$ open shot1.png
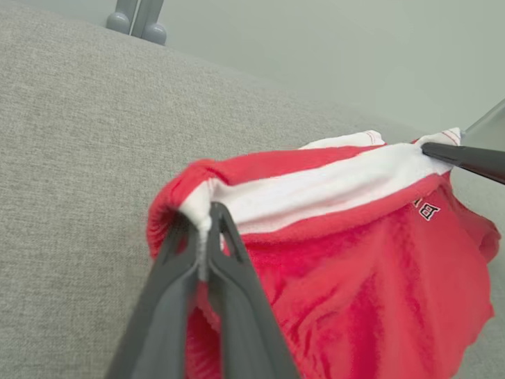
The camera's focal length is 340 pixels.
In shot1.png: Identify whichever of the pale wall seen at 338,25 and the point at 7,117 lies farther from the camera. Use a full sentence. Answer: Depth comparison of the pale wall seen at 338,25 and the point at 7,117: the farther is the pale wall seen at 338,25.
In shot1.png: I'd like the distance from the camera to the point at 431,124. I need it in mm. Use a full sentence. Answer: Along the camera's viewing axis, the point at 431,124 is 1054 mm out.
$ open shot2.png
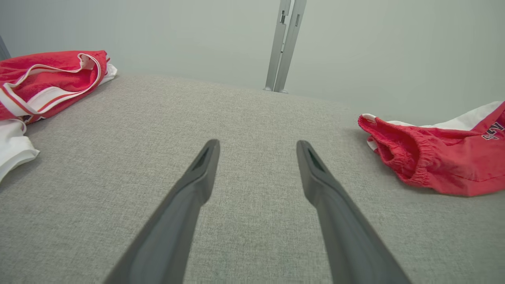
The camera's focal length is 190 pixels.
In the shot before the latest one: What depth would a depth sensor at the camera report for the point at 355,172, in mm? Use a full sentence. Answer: The range from the camera to the point at 355,172 is 226 mm.
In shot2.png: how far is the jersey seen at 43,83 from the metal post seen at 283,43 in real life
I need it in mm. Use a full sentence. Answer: The estimated distance from the jersey seen at 43,83 to the metal post seen at 283,43 is 625 mm.
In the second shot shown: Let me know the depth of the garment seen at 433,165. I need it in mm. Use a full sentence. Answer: In camera coordinates, the garment seen at 433,165 has a depth of 222 mm.
